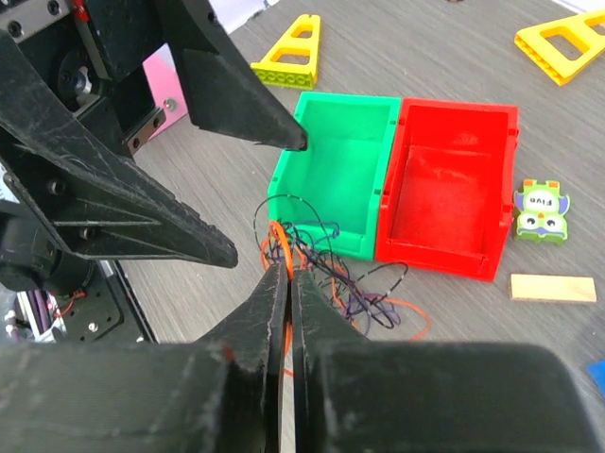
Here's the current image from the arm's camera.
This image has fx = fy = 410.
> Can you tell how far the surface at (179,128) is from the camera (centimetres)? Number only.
62.4
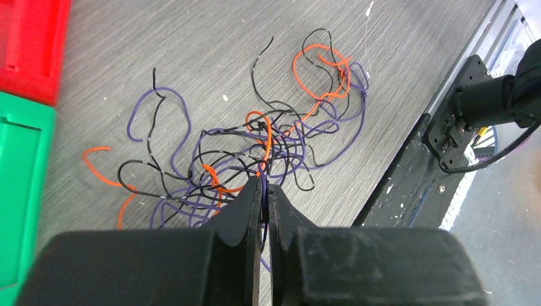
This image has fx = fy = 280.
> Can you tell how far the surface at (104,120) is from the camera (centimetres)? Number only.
21.0
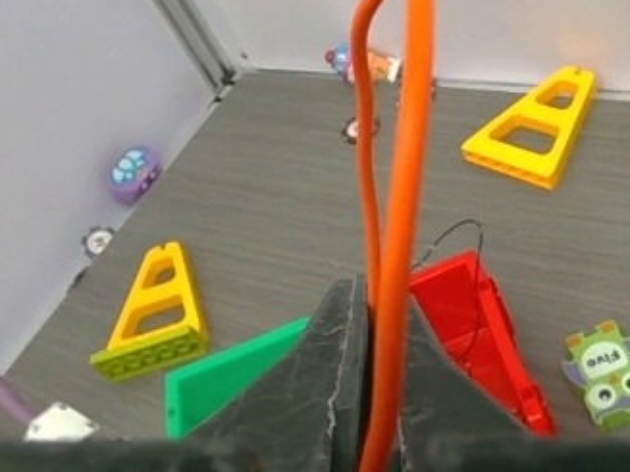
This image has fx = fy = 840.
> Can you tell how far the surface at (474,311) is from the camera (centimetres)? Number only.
58.9
